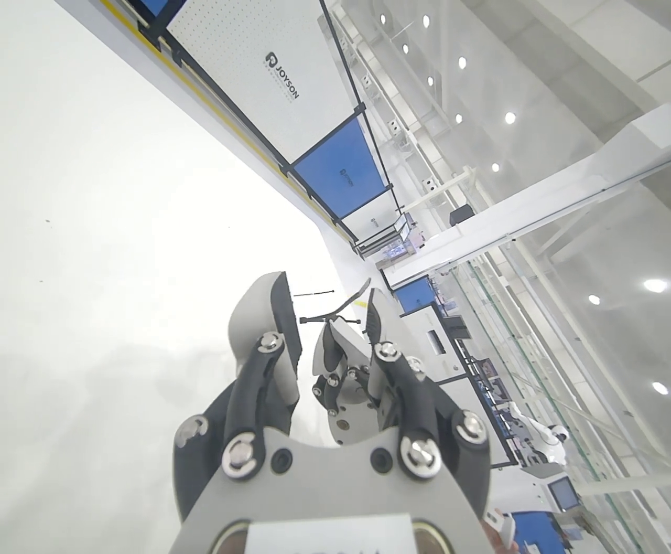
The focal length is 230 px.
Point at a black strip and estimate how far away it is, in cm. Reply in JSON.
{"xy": [359, 108], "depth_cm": 183.4}
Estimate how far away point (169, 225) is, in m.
0.26
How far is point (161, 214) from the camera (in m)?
0.25
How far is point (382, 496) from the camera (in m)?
0.05
